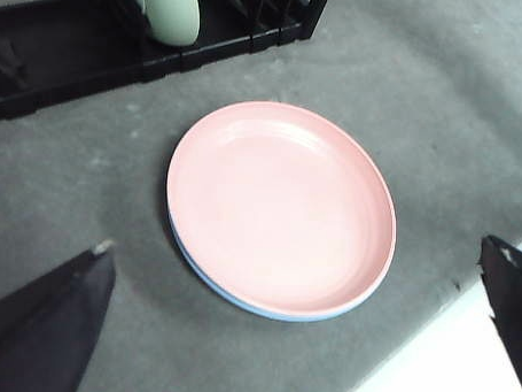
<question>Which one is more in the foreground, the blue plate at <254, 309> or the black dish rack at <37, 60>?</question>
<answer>Looks like the blue plate.</answer>
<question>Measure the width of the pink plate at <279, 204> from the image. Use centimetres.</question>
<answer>I'd say 20 cm.</answer>
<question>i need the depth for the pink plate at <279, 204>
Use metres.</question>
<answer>About 0.46 m.</answer>
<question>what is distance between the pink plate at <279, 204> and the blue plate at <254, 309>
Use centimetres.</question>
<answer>Estimated: 11 cm.</answer>
